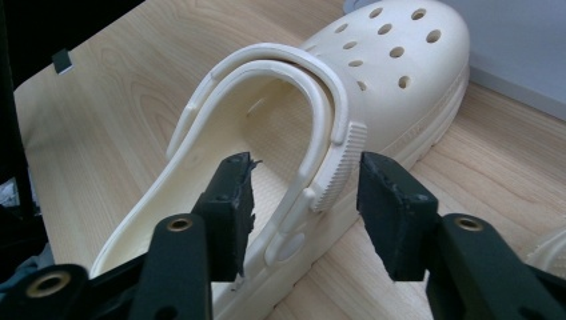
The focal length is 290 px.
Say whether the spot at pixel column 279, row 258 is located less than 100 mm from the camera that shot this. Reply YES or NO. -> NO
am i right that the spot at pixel column 449, row 74 is further from camera than the spot at pixel column 84, row 110
Reply YES or NO. -> NO
What distance separates the spot at pixel column 26, row 54 from the spot at pixel column 327, row 232? Tell me briefly. -> ~473 mm
Taking 300 mm as the threshold, is the spot at pixel column 409, row 79 beyond it from the camera? Reply YES or NO. -> NO
Please report the distance between the lens and the spot at pixel column 114, row 222. Answer in a sentence. -> It's 222 mm away.
the depth at the spot at pixel column 26, row 54? Answer in a sentence. -> I'd say 389 mm.
